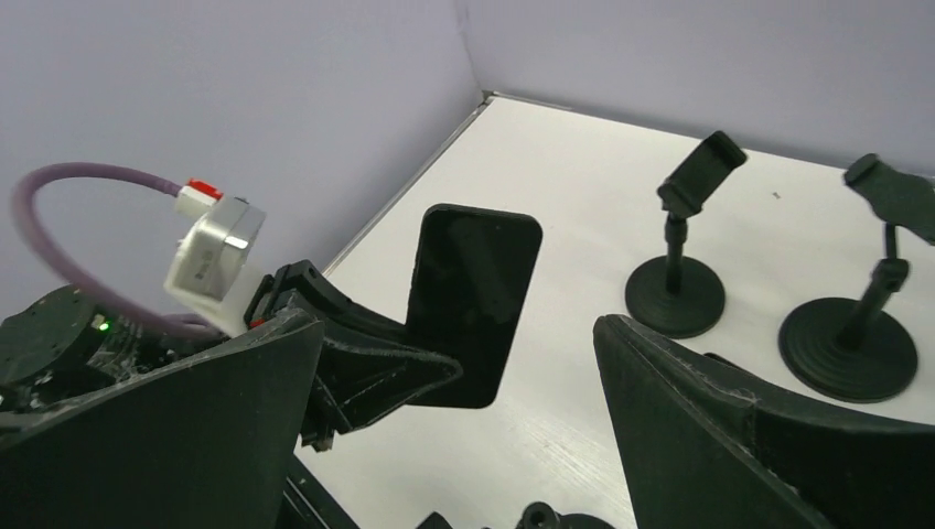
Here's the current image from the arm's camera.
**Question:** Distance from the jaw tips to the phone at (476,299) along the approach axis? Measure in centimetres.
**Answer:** It's 8.6 centimetres.

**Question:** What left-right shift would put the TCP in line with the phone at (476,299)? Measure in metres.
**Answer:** 0.010 metres right to line up with the phone at (476,299).

